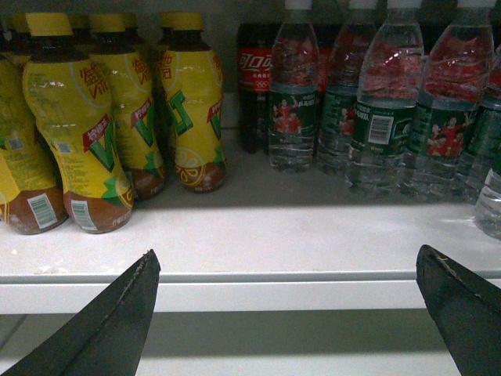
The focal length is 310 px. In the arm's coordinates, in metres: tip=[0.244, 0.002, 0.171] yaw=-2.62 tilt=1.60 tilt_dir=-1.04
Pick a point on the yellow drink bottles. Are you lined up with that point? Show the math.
Yellow drink bottles: at (78, 140)
Where the gripper would land if lowered straight down: below the picture
Error right in the picture ≈ -0.169 m
Error up in the picture ≈ 0.188 m
Picture right, in the arm's axes = (cos(yaw), sin(yaw)) = (cos(-2.62), sin(-2.62)) = (-0.867, -0.498)
Picture up, in the arm's axes = (-sin(yaw), cos(yaw)) = (0.498, -0.867)
Move = error right · picture right + error up · picture up = -0.169 · (-0.867, -0.498) + 0.188 · (0.498, -0.867) = (0.240, -0.079) m
Goal = tip + move = (0.244, 0.002) + (0.240, -0.079) = (0.484, -0.077) m
Length of the move = √(0.240² + (-0.079)²) = 0.253 m
Lined up (within 0.02 m)? 0.253 ≥ 0.02, so no
